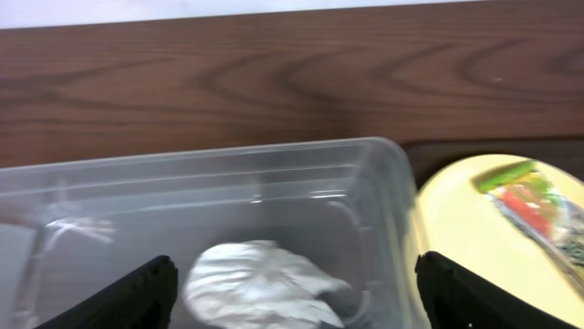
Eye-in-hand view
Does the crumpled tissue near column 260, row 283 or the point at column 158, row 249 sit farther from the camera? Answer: point at column 158, row 249
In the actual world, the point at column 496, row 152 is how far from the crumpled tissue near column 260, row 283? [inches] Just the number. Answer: 10.2
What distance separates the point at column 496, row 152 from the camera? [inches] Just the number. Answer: 11.6
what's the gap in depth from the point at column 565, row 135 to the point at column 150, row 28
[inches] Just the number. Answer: 2.7
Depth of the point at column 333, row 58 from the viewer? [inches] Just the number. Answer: 13.6
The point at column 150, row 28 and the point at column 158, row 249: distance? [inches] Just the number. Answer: 10.8
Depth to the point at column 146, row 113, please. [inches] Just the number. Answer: 12.7
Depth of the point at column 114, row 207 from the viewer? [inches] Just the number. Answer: 10.9
